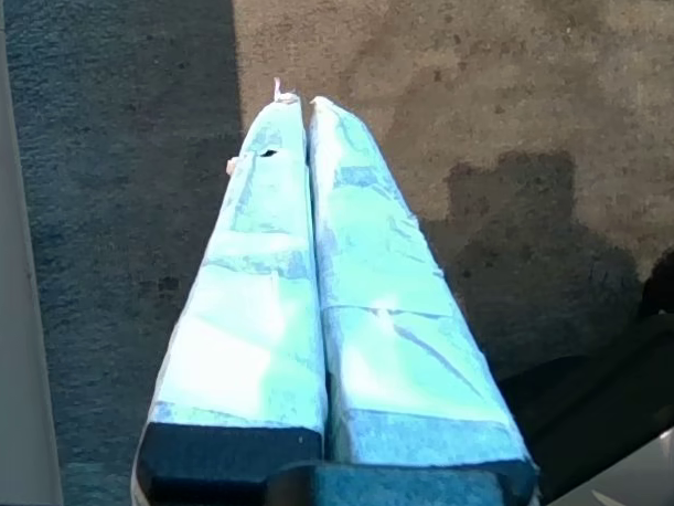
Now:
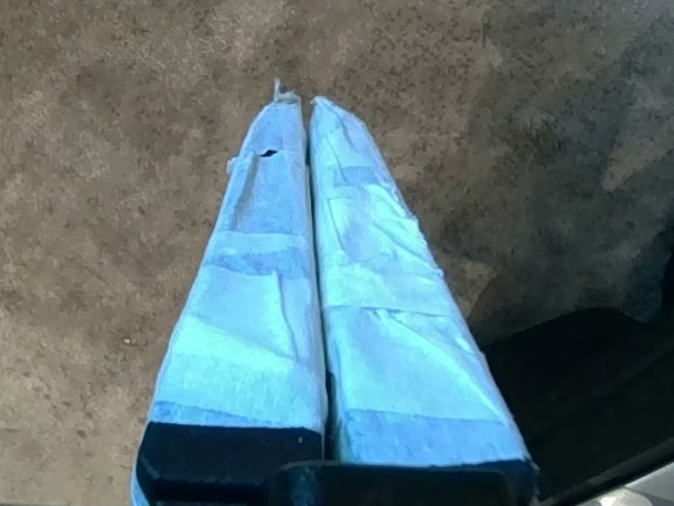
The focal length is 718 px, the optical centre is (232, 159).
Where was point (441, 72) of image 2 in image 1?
[515, 10]
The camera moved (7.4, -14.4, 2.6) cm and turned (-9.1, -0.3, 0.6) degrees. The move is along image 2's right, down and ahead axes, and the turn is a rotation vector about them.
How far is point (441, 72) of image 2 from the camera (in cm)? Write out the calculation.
Same point in image 1: (515, 10)
Lens distortion: small
With the camera's turn undone = (515, 10) rotated by (9.1, 0.3, -0.6) degrees = (531, -118)
Shift in y = -118 - 72 = -190 px
Pixels from centre = -118 - 159 = -277 px
Depth = (focal length × move down - pixels from centre × move ahead) / shift = (718 × (-14.4) - (-277) × 2.6) / (-190) = (-10339.2 - (-720.2)) / (-190) = -9619 / (-190) = 50.6 cm
